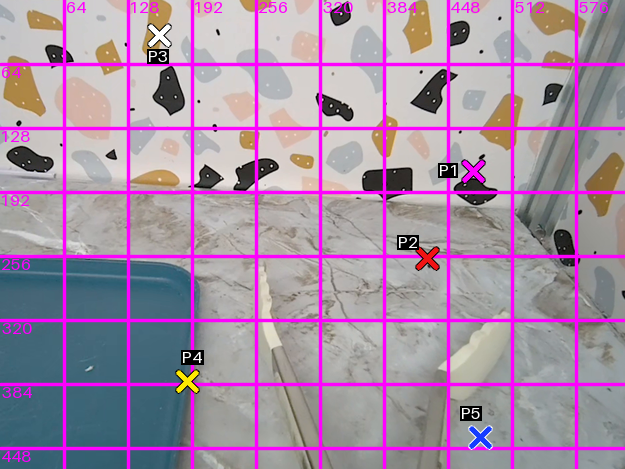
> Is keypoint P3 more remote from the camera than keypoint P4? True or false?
True
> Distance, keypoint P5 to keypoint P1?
33.1cm
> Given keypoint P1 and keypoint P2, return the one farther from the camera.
Keypoint P1
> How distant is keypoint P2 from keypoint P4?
24.0cm
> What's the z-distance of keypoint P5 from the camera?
25.5cm
